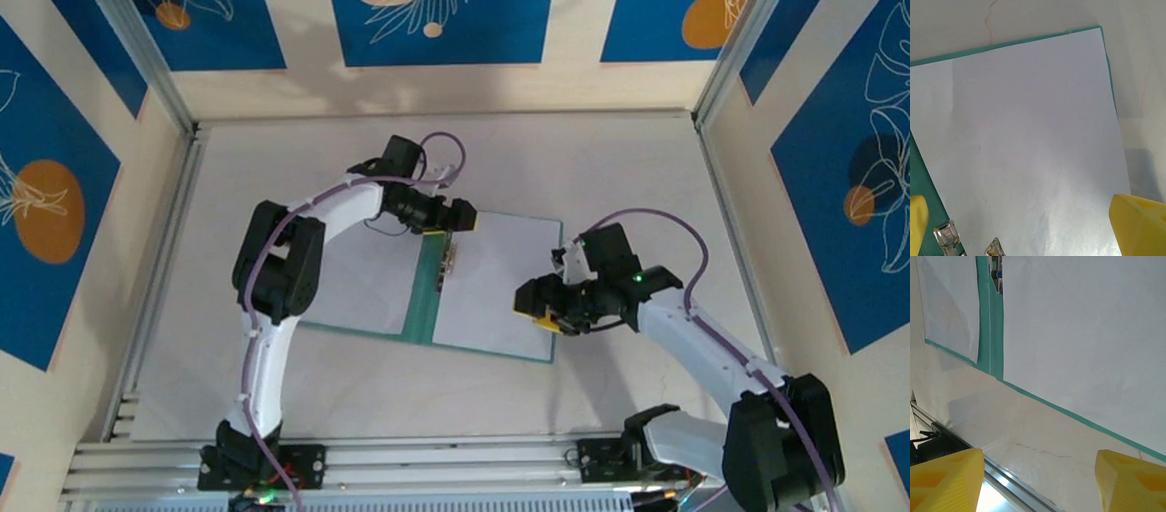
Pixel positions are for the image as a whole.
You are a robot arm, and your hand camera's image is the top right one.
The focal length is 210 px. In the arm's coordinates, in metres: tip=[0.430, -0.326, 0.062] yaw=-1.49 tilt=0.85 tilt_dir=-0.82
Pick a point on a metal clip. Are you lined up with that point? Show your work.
Metal clip: pixel (947, 239)
Spot straight below the gripper: (975, 190)
Error right in the picture ≈ -0.021 m
Error up in the picture ≈ -0.017 m
Picture right, in the arm's axes = (cos(yaw), sin(yaw)) = (cos(-1.49), sin(-1.49)) = (0.081, -0.997)
Picture up, in the arm's axes = (-sin(yaw), cos(yaw)) = (0.997, 0.081)
Move = error right * picture right + error up * picture up = -0.021 * (0.081, -0.997) + (-0.017) * (0.997, 0.081) = (-0.019, 0.020) m
Target = tip + move = (0.430, -0.326) + (-0.019, 0.020) = (0.411, -0.306) m
Distance to move = sqrt((-0.019)^2 + 0.020^2) = 0.028 m
Lined up (within 0.02 m)? 0.028 >= 0.02, so no
